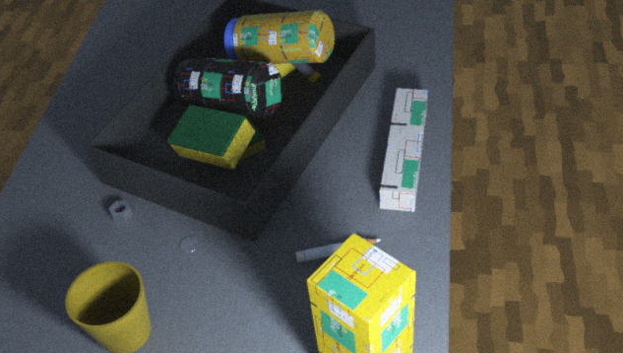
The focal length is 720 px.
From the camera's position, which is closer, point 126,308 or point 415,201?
point 126,308

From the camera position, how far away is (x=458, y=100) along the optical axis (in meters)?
2.10

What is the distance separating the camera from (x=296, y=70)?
1157 mm

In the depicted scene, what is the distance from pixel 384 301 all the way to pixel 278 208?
35.6 cm

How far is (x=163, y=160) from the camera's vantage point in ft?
3.44

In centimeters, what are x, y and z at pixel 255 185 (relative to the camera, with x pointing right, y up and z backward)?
(-7.8, -1.3, -100.1)

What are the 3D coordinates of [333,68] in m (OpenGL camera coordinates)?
(0.035, 0.173, -1.153)

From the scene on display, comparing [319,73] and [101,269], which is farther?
[319,73]

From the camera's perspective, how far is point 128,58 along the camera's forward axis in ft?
4.00

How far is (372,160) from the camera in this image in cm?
101.8

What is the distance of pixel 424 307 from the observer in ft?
2.80

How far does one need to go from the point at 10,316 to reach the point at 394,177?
0.52 m

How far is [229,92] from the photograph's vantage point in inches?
39.29

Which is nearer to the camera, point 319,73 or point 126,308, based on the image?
point 126,308

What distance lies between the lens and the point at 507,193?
1.86 metres

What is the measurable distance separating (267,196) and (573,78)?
1.49m

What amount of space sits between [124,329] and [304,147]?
348mm

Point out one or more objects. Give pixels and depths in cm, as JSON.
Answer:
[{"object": "box", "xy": [363, 319], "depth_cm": 63.3}, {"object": "jar", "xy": [280, 37], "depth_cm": 102.7}, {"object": "nut", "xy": [122, 214], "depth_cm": 97.4}]
